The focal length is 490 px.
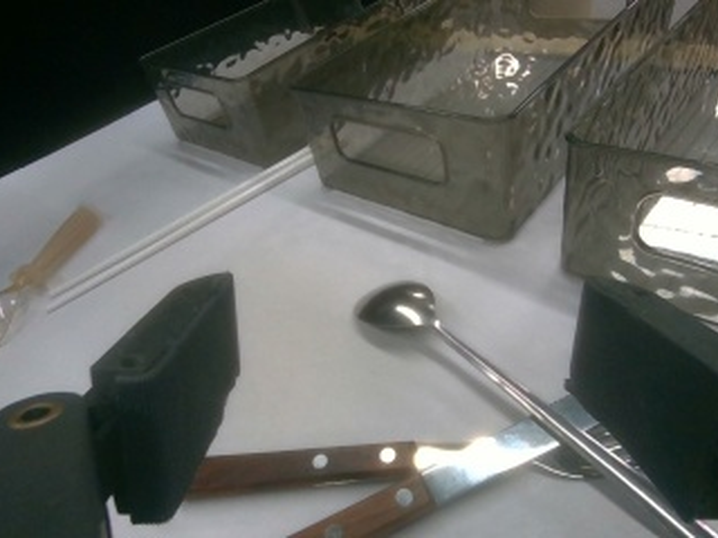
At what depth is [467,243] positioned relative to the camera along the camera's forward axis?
0.281 m

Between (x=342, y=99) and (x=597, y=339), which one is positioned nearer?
(x=597, y=339)

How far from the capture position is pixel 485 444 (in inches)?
7.19

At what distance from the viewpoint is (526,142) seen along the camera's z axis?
0.803ft

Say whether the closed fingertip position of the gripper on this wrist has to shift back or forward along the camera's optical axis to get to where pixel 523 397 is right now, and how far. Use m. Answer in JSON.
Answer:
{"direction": "forward", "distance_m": 0.082}

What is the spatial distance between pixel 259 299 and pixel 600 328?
21.8cm

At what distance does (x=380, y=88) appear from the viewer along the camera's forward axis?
0.373m

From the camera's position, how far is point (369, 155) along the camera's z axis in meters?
0.309

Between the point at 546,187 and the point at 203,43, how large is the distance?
1.162ft

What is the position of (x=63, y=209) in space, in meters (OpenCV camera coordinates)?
(-0.251, -0.051, 0.415)

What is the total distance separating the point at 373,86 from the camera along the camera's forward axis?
1.203 feet

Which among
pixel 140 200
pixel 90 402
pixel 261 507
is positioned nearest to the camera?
pixel 90 402

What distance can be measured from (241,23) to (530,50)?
0.283 metres

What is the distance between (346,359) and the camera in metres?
0.238

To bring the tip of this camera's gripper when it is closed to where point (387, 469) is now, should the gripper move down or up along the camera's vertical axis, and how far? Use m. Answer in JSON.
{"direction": "down", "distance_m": 0.069}

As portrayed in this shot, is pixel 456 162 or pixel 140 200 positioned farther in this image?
pixel 140 200

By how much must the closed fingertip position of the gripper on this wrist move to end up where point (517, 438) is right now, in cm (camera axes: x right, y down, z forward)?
(5.0, 5.7, 7.0)

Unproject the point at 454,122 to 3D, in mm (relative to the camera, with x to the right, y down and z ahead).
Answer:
(46, -71, 237)

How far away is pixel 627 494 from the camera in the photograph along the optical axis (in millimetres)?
168

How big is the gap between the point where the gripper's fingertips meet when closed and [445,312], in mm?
139

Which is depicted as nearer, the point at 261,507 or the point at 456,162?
the point at 261,507

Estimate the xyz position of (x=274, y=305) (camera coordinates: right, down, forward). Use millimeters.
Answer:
(-47, 21, 275)

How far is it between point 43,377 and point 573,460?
0.885 feet

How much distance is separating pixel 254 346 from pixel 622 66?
29.3 centimetres

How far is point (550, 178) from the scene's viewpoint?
0.939 ft

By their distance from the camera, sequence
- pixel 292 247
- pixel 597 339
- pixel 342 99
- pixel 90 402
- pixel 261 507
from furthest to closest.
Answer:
1. pixel 292 247
2. pixel 342 99
3. pixel 261 507
4. pixel 597 339
5. pixel 90 402

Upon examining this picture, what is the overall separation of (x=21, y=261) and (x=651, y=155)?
41.0 cm
